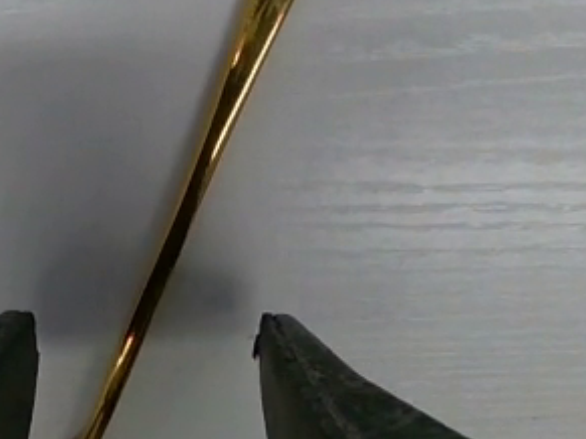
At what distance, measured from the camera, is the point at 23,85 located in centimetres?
13.3

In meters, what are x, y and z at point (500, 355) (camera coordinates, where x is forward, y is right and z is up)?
(0.174, 0.043, -0.029)

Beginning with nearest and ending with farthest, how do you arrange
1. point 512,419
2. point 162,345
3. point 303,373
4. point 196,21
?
point 303,373 < point 196,21 < point 162,345 < point 512,419

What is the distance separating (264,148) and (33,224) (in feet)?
0.15

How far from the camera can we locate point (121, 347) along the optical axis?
6.16 inches

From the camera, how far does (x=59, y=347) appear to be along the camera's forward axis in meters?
0.15

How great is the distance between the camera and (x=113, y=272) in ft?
0.49

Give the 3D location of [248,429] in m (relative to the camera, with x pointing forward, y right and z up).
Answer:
(0.171, -0.010, -0.046)

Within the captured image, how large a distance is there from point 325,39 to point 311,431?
0.07 meters

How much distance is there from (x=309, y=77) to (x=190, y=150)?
0.03 metres

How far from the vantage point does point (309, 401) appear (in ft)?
0.34

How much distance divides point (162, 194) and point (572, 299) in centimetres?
8.8

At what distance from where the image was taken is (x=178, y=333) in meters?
0.16

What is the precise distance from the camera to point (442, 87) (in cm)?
14.9

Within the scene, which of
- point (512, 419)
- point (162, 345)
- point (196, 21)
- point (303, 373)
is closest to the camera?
point (303, 373)

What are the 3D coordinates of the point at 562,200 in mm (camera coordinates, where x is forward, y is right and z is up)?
(162, 52, 4)

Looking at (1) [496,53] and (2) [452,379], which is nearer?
(1) [496,53]

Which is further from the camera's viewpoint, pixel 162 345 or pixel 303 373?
pixel 162 345

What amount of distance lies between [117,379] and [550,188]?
94 mm

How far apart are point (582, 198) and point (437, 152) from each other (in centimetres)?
3.2

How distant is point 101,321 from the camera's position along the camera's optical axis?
15.4 cm

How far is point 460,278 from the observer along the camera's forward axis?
0.17 meters
